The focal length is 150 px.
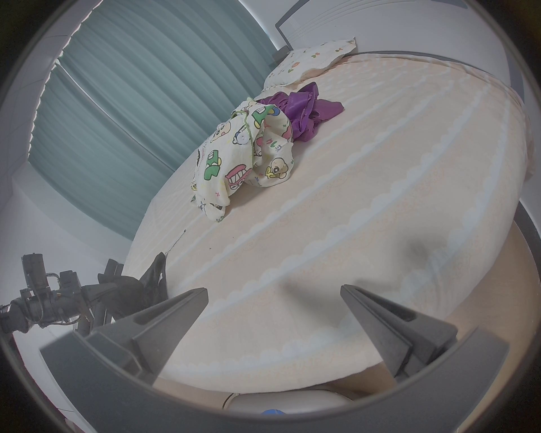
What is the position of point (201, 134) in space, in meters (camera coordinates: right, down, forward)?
(-0.746, -0.884, 1.361)

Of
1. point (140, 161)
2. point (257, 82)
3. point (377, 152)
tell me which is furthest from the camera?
point (140, 161)

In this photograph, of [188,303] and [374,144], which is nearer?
[188,303]

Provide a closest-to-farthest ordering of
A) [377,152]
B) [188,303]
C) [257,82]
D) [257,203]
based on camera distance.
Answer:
[188,303]
[377,152]
[257,203]
[257,82]

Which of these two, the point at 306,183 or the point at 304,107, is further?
the point at 304,107

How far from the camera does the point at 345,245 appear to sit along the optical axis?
0.129 m

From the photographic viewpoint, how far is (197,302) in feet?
0.241

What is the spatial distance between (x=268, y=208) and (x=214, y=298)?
15.4cm

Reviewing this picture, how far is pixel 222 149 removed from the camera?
20.1 cm

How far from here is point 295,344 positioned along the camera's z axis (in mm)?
104

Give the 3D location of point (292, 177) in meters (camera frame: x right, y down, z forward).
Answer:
(0.034, -0.062, 0.225)

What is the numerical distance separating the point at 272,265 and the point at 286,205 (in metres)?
0.083

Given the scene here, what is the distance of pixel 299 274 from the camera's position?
0.456ft

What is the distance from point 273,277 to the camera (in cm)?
15.3

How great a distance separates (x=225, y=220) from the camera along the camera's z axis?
0.266 meters

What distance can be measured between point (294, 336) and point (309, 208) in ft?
0.454

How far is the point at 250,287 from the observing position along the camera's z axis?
0.162 meters

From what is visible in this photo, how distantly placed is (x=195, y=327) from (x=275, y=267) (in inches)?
6.33

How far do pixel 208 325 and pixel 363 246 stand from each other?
21.4 centimetres

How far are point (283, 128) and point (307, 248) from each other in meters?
0.174

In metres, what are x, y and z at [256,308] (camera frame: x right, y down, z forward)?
(-0.015, 0.100, 0.143)

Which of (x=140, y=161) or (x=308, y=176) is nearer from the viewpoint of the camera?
(x=308, y=176)

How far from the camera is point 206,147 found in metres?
0.240
